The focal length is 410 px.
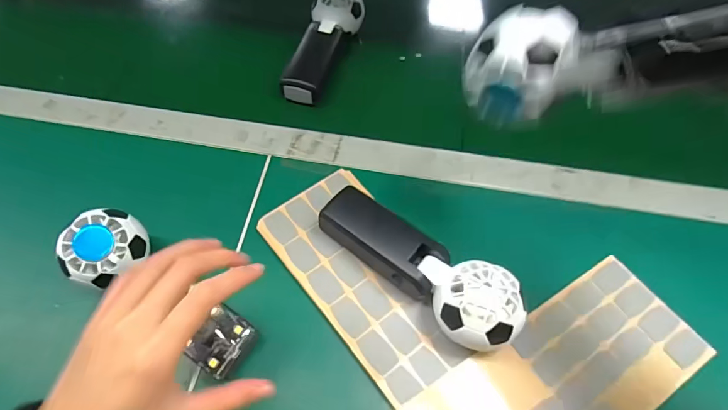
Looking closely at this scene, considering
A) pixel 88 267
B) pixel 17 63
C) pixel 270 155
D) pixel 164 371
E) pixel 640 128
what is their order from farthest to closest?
pixel 17 63, pixel 270 155, pixel 640 128, pixel 88 267, pixel 164 371

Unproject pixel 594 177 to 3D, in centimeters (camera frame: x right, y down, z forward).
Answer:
(22.4, -2.7, 42.1)

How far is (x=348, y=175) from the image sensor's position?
15.82 inches

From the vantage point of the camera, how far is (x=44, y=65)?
108.1cm

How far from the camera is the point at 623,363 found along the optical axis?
33.1 cm

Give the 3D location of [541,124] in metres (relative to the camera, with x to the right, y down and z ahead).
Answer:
(0.167, -0.077, 0.405)

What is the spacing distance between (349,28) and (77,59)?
110.1 cm

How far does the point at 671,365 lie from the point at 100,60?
1519mm

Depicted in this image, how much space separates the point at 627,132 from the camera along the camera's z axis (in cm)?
36.2

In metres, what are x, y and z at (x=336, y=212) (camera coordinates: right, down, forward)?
(-0.024, 0.006, 0.341)

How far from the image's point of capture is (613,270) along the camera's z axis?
370 millimetres

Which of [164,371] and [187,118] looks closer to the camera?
[164,371]

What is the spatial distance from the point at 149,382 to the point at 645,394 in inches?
13.48

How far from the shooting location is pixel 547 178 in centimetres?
42.6

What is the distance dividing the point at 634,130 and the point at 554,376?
0.210 meters

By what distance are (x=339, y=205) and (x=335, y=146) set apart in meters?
0.105

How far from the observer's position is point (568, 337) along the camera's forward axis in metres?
0.337

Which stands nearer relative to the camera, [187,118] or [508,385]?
[508,385]

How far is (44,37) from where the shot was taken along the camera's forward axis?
107.1 centimetres

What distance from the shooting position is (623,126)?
1.189 ft

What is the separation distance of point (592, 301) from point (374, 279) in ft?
0.601

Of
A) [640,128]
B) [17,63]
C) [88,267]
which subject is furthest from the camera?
[17,63]
